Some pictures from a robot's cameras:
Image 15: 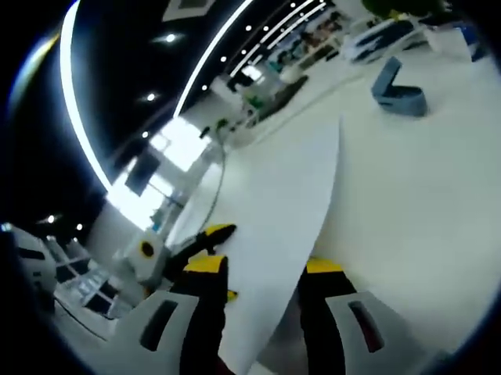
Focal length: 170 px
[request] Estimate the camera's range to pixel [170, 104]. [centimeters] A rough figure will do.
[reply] approximately 390 cm
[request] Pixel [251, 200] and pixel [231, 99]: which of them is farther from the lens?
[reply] pixel [231, 99]
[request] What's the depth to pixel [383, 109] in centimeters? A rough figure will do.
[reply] approximately 14 cm
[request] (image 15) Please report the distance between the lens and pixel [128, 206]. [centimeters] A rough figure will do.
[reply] approximately 311 cm
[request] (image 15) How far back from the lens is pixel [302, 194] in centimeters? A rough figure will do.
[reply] approximately 18 cm
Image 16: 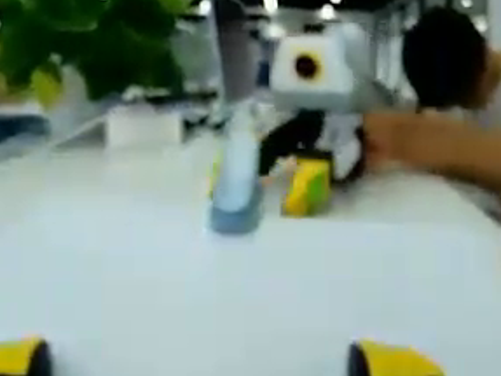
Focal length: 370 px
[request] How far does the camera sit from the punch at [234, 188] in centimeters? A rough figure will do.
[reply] approximately 20 cm
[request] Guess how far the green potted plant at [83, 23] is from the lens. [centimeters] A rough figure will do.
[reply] approximately 36 cm
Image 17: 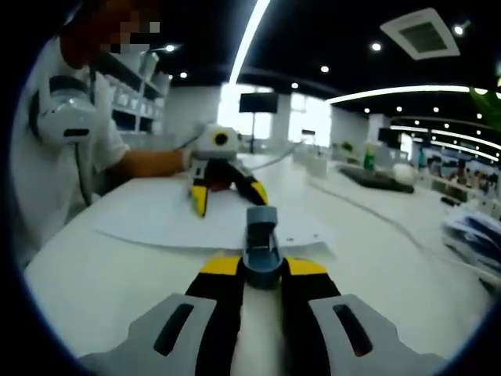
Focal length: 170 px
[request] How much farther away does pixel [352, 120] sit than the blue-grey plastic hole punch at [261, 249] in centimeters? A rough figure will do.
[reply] approximately 471 cm
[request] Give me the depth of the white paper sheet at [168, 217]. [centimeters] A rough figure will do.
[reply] approximately 19 cm
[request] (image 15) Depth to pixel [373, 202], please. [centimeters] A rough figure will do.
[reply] approximately 10 cm
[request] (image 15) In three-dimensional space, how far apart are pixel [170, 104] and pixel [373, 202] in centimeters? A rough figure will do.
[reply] approximately 515 cm
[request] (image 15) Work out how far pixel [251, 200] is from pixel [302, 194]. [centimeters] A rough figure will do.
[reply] approximately 11 cm
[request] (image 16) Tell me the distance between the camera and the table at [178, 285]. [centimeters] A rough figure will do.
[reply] approximately 17 cm
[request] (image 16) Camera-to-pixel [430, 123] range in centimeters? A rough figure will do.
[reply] approximately 38 cm
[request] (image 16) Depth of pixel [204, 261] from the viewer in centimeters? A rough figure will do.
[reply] approximately 19 cm
